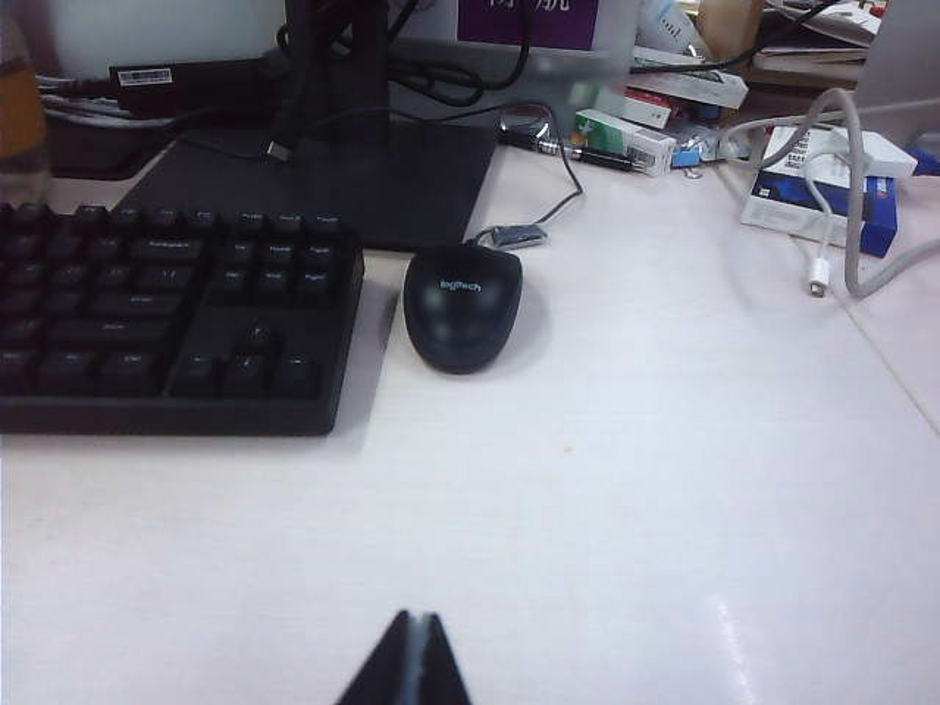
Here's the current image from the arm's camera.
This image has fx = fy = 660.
(1) Estimate where the black mouse is relative to the camera in 3D, returning x, y, z in centimeters with axes x right, y forward, z up.
Solution: (-1.1, 32.6, 2.4)
